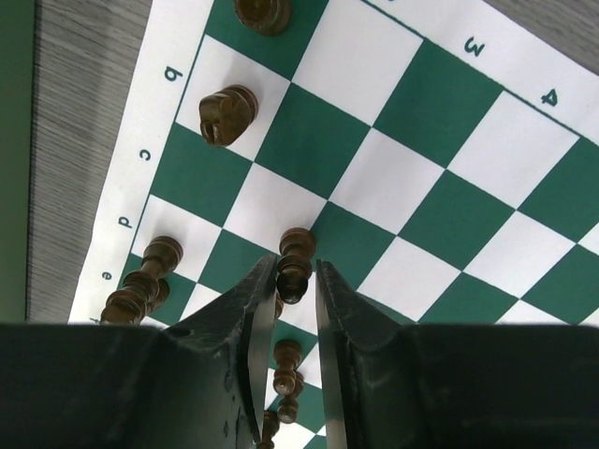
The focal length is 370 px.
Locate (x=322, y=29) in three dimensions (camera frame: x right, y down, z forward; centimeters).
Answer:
(0.8, -7.1, 13.3)

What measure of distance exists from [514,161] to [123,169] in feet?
0.554

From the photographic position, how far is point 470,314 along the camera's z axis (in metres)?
0.188

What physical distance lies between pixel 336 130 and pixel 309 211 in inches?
1.52

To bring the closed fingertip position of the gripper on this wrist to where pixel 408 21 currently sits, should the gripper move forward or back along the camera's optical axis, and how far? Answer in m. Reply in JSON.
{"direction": "back", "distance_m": 0.019}

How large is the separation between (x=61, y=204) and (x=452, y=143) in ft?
0.595

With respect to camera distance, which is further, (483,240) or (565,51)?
(483,240)

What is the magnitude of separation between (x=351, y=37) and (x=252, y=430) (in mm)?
131

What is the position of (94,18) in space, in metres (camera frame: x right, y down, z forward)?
(-0.078, -0.078, 0.138)

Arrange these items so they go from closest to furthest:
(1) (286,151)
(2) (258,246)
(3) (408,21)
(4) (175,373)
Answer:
(4) (175,373) < (3) (408,21) < (1) (286,151) < (2) (258,246)

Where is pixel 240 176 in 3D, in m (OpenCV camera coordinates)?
(-0.027, -0.021, 0.162)

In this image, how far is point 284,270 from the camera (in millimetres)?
141

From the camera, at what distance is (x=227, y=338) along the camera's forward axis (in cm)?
7.0

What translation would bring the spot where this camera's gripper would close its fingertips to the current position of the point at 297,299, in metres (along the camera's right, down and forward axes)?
(0.001, 0.011, -0.010)

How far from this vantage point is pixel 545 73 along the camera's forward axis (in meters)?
0.135

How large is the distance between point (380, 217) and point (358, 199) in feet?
0.044

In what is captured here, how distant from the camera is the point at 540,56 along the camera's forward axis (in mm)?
133

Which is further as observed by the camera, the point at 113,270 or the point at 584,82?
the point at 113,270

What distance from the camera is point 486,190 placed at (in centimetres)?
15.7

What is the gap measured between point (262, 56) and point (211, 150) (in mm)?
44

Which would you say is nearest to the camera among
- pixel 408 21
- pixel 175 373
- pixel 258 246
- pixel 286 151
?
pixel 175 373

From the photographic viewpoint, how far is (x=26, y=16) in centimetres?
13.4

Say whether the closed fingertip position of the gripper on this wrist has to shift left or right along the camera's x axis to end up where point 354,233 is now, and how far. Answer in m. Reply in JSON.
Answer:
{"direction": "right", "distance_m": 0.028}

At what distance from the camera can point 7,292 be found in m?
0.183

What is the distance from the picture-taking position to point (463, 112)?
14.3cm

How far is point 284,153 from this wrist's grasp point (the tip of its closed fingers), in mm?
48

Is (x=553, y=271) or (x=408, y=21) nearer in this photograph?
(x=408, y=21)
